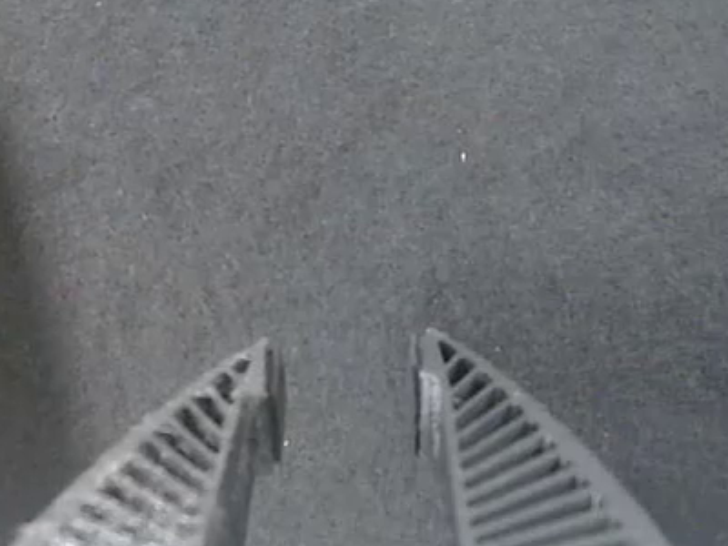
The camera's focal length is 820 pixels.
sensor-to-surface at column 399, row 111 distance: 21.9 centimeters
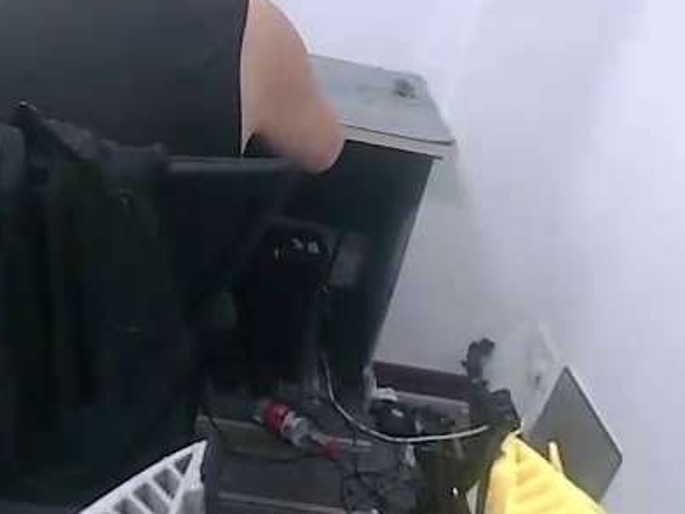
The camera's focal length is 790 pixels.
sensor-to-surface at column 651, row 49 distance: 133.3 centimeters
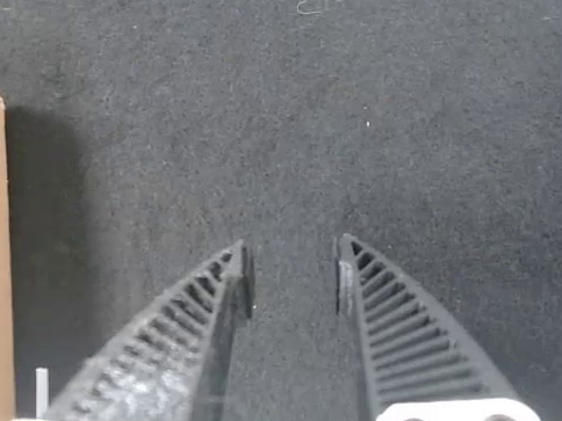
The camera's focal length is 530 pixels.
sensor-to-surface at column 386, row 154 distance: 20.8 centimeters
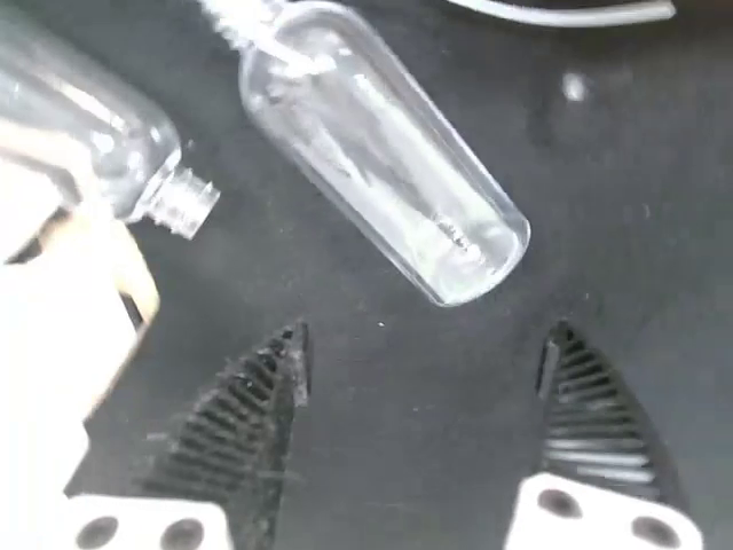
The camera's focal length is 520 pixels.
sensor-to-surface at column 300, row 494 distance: 25.7 centimeters
